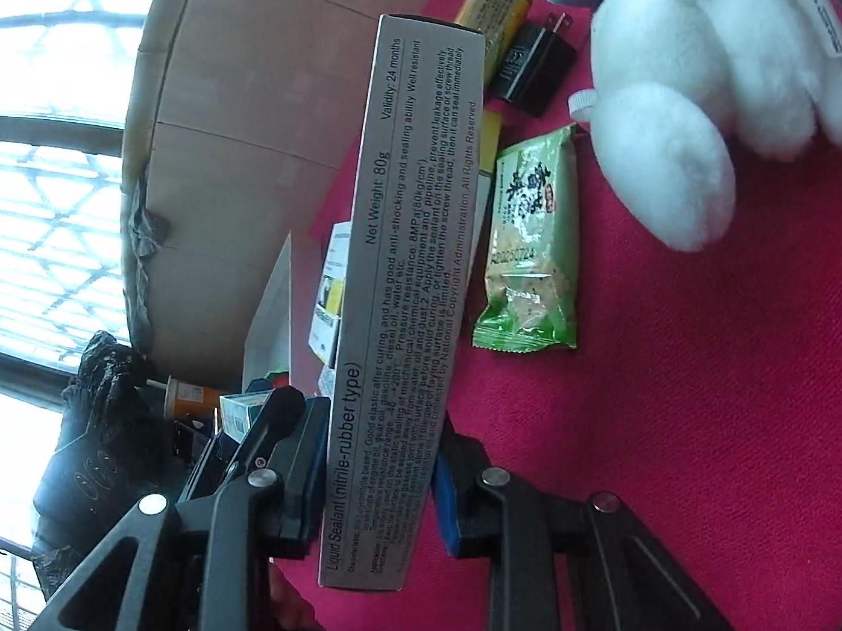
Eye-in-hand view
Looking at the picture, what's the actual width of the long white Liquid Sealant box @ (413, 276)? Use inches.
1.1 inches, roughly.
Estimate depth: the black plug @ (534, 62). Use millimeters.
Depth: 127 millimeters.
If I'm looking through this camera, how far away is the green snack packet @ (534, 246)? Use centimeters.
The depth is 12.8 centimeters.
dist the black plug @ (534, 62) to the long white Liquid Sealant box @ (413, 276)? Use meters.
Approximately 0.127 meters.
